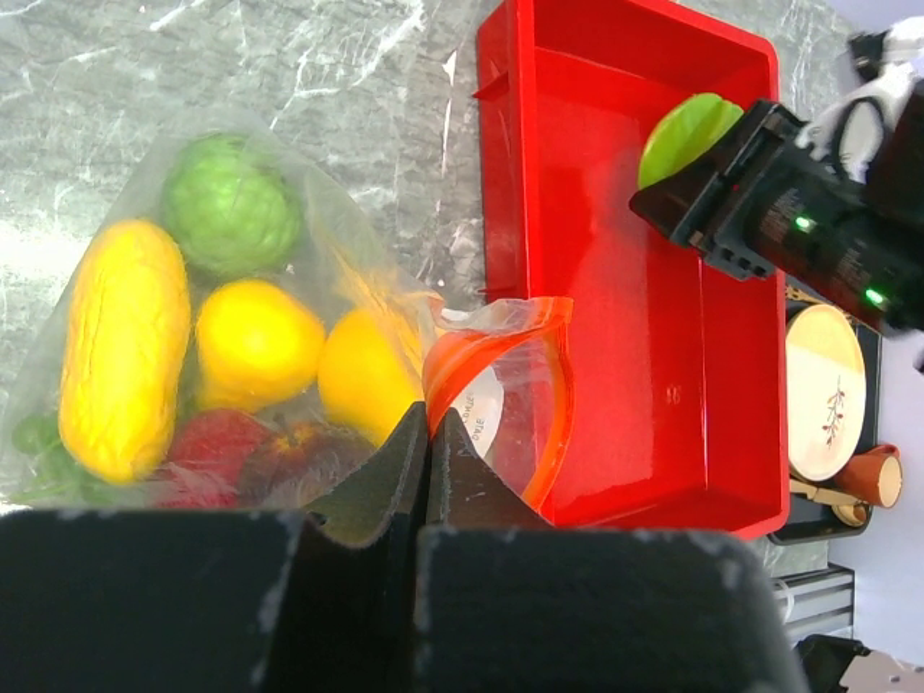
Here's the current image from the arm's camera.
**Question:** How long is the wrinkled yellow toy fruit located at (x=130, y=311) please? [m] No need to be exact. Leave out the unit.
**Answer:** 0.12

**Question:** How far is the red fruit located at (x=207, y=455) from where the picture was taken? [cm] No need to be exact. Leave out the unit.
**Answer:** 29

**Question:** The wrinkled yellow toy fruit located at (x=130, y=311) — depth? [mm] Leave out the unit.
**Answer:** 246

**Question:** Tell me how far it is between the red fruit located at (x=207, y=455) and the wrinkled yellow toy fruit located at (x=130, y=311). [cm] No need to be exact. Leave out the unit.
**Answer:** 9

